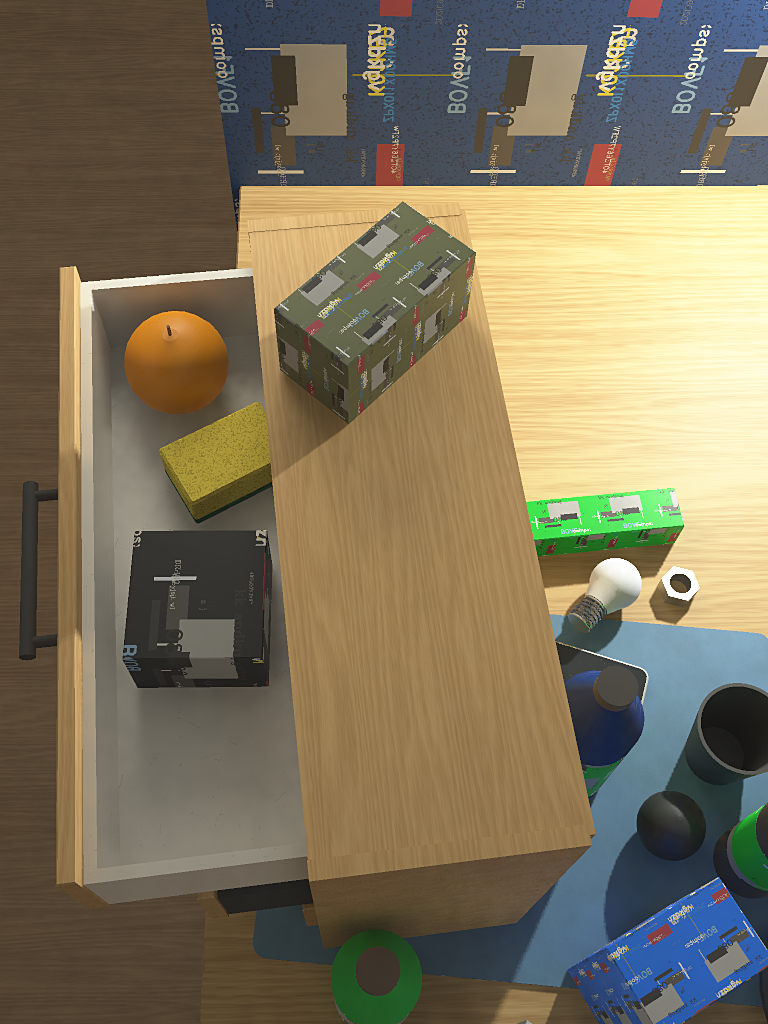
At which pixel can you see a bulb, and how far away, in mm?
[606,593], 1029 mm

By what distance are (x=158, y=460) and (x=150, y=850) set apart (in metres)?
0.29

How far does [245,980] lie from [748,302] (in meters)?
0.87

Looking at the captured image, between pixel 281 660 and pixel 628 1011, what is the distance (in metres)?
0.35

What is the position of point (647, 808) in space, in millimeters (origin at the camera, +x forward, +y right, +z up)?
(936, 221, -249)

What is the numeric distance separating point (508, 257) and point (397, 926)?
74.3 cm

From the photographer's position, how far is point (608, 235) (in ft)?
4.21

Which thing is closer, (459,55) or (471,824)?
(471,824)

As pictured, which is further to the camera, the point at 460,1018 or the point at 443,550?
the point at 460,1018

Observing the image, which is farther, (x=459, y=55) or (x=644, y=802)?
(x=459, y=55)

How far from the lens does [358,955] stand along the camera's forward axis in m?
0.77

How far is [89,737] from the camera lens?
0.69 metres

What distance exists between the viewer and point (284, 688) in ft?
2.57

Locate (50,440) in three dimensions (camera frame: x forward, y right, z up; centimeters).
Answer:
(220.2, -65.8, 14.1)

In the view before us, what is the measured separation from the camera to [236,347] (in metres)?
0.91

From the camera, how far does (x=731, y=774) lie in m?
0.92

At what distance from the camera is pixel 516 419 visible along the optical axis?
1164 millimetres

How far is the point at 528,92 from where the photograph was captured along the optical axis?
1.19 meters
